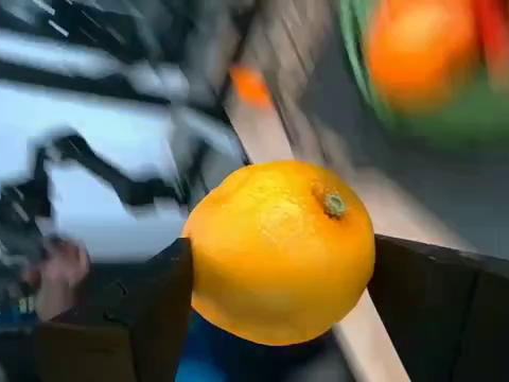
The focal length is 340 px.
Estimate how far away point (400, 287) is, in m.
0.082
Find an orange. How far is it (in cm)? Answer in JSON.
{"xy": [279, 229], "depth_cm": 8.9}
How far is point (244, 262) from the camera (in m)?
0.090
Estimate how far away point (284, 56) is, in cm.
52.0
